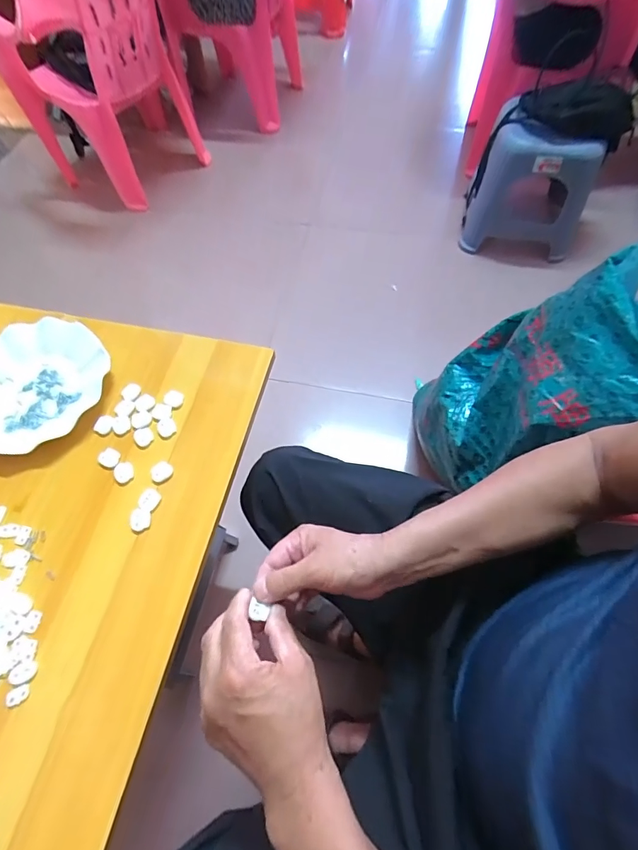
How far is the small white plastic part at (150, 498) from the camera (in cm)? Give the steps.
Opposite edges: (156, 489), (143, 510)
Real size ≈ 2.6 cm
Apparent size = √((156 - 143)² + (510 - 489)²) = 25 px
Focal length ≈ 420 px
Depth = focal length · real size / apparent size = 420 · 2.6 / 25 = 43.7 cm
